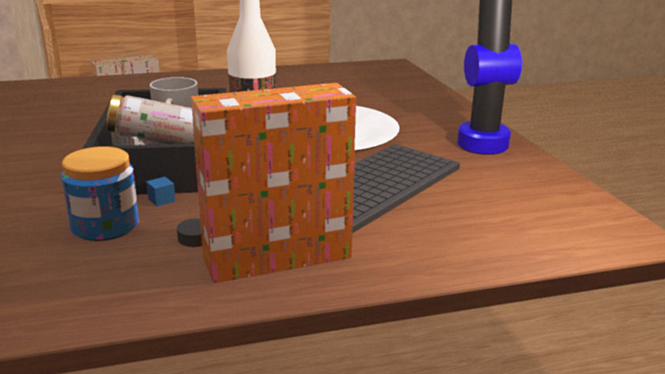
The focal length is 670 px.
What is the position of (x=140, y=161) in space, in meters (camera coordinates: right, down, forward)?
(-0.283, -0.037, 0.979)

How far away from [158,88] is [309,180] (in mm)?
534

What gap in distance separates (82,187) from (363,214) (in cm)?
36.8

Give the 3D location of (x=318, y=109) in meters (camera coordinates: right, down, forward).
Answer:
(-0.015, -0.086, 0.744)

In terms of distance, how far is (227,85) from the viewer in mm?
1533

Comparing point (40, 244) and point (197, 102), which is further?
point (40, 244)

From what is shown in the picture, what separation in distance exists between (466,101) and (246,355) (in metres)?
0.877

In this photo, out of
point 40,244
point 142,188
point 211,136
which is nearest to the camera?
point 211,136

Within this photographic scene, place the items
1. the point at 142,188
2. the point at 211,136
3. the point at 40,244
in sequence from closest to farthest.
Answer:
the point at 211,136 < the point at 40,244 < the point at 142,188

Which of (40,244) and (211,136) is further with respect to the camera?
(40,244)

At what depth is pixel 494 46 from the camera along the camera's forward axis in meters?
1.108

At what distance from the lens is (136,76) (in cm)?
158.8

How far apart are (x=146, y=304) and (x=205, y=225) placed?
11.1 centimetres

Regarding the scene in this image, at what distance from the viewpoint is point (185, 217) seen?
935mm

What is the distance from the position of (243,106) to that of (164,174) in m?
0.322

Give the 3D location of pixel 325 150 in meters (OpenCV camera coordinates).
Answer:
(-0.008, -0.042, 0.767)

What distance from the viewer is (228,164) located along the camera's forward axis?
2.397ft

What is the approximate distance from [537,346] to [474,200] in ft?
3.220

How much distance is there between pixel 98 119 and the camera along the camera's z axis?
1.306 metres

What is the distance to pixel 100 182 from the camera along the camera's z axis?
2.744 ft

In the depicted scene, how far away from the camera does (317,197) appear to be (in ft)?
2.588

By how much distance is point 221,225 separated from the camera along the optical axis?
75.8cm
